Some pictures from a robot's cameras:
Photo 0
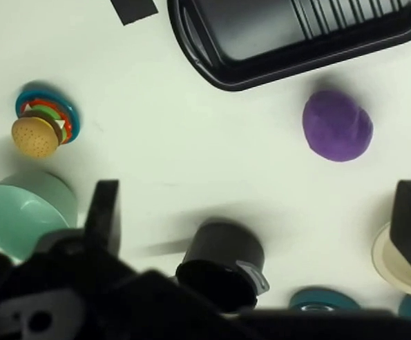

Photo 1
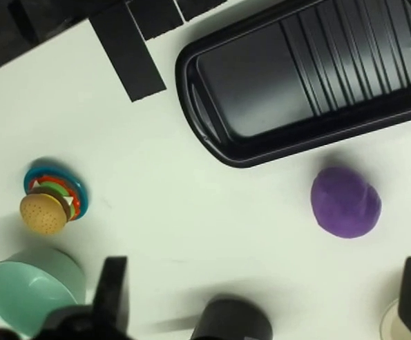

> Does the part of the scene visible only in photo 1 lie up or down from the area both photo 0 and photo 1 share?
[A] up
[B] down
[A] up
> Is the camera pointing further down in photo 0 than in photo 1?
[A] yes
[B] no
[A] yes
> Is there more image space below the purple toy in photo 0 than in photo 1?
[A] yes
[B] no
[A] yes
